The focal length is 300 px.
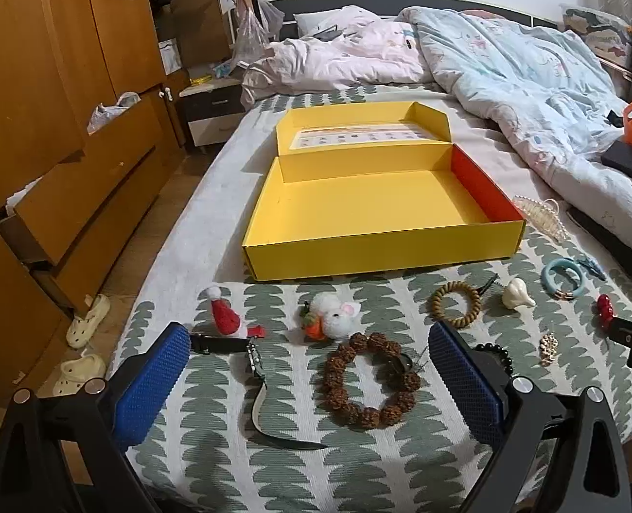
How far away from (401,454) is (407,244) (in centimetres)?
21.4

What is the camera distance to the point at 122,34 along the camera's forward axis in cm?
91.4

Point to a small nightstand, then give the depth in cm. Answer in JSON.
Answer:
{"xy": [209, 112], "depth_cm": 153.6}

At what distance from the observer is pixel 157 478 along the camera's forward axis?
19.2cm

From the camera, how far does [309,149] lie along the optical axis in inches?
20.72

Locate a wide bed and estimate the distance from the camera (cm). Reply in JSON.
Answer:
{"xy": [350, 481], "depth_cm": 19.7}

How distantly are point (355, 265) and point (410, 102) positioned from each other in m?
0.570

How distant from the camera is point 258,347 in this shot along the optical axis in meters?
0.306

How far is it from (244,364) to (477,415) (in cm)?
25.4

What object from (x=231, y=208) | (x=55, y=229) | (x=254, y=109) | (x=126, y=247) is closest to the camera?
(x=231, y=208)

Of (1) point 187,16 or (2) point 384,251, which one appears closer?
(2) point 384,251

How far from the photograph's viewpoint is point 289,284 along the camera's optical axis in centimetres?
36.4

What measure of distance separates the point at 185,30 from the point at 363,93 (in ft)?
4.717

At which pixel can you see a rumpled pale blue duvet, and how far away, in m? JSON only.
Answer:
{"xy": [520, 83], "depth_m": 0.852}

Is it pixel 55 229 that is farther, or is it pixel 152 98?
pixel 152 98

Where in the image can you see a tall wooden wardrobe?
[10,68]

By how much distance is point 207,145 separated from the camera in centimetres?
169.3

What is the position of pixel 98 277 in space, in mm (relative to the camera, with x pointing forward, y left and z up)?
(879, 780, -87)

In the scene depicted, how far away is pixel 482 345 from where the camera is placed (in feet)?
0.866

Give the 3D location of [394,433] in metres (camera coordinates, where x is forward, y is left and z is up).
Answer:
(0.224, -0.070, -0.156)

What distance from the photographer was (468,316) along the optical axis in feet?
0.958
